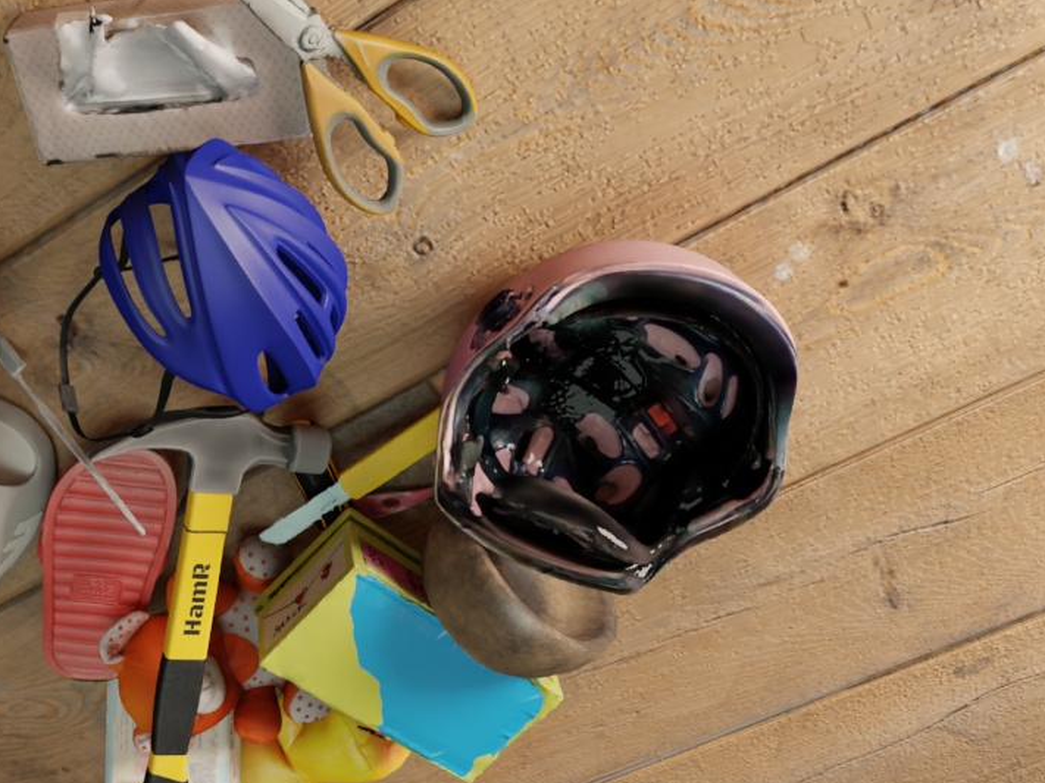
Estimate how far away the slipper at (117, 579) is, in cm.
107.2
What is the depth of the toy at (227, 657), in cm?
108.1
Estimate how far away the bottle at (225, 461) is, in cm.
103.3
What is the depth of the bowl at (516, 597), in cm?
100.9
